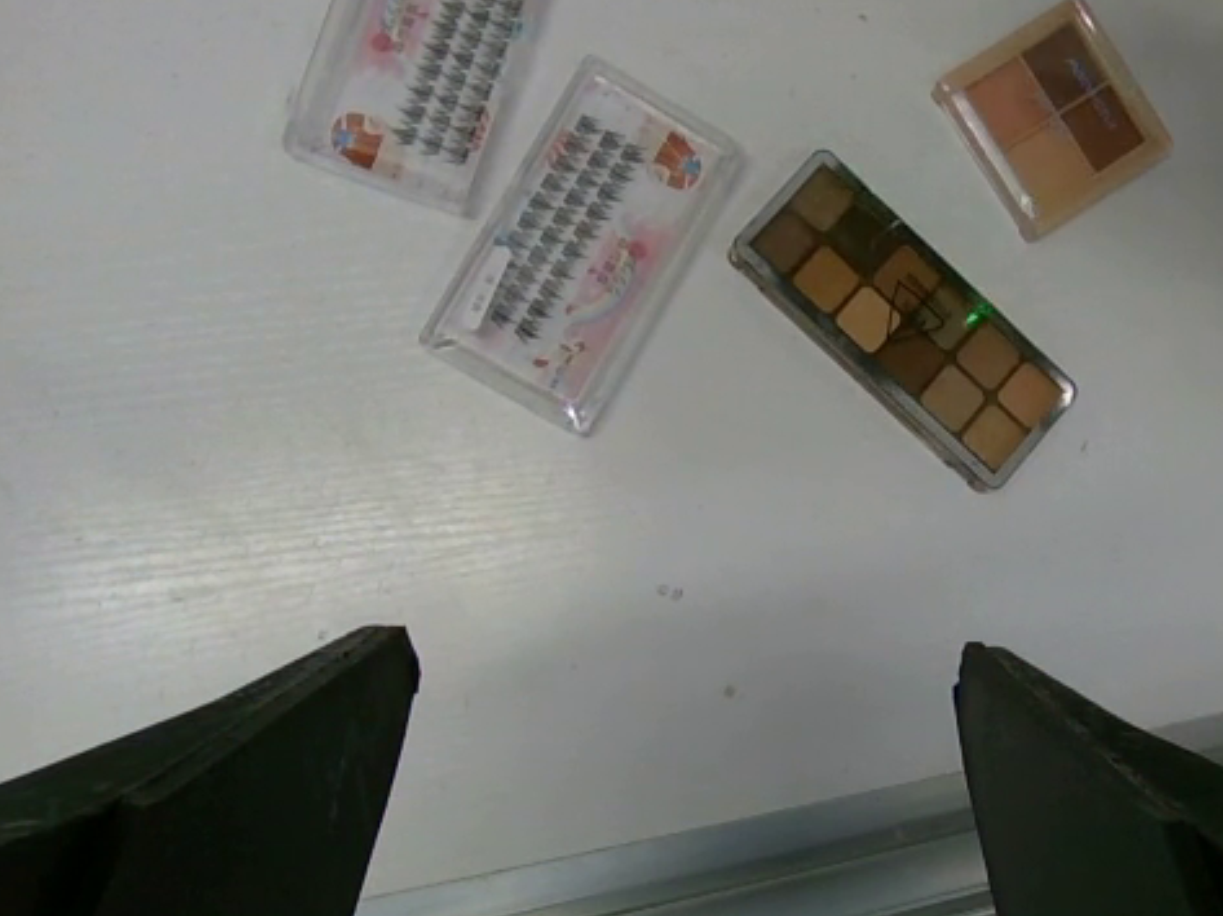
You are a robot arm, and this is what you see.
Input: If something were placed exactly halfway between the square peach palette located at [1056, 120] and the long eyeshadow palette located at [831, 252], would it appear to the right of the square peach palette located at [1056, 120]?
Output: no
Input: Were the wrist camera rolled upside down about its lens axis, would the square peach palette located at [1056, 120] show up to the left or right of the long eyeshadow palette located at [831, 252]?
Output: left
